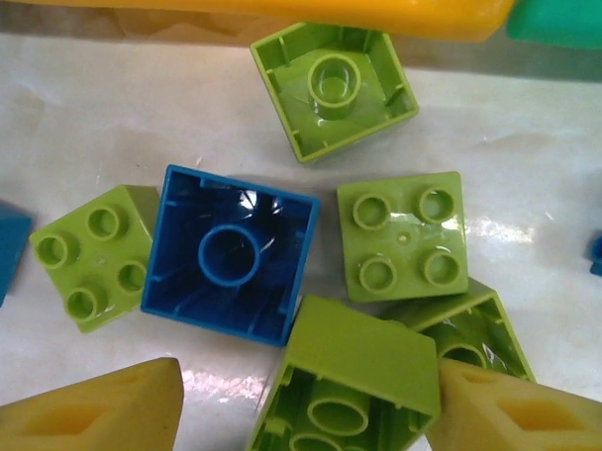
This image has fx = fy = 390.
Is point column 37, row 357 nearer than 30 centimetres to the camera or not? yes
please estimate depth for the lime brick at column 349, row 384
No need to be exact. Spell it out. seven centimetres
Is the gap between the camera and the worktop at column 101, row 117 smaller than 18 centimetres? yes
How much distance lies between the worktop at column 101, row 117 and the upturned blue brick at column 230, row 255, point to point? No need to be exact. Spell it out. seven centimetres
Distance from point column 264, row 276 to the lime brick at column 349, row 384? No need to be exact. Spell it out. four centimetres
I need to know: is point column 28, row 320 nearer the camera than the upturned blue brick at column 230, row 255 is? no
